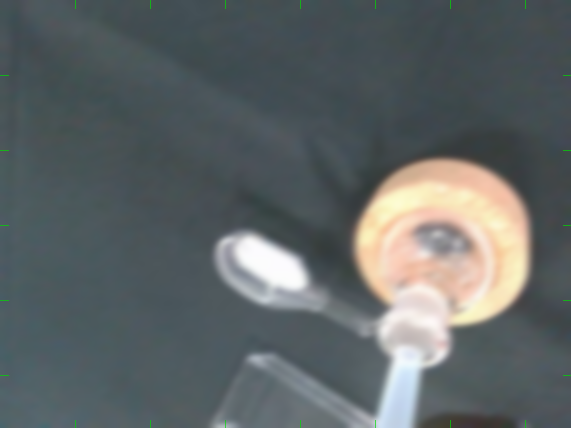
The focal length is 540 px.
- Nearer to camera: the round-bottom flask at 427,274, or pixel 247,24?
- The round-bottom flask at 427,274.
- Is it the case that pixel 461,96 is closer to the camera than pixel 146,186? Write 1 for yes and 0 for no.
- 1
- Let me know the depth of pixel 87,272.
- 42.0 centimetres.
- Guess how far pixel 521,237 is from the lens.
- 24.1 centimetres.
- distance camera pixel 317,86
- 27.8 centimetres.
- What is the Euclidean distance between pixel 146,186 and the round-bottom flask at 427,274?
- 19.7 centimetres.
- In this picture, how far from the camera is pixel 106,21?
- 31.0 centimetres.
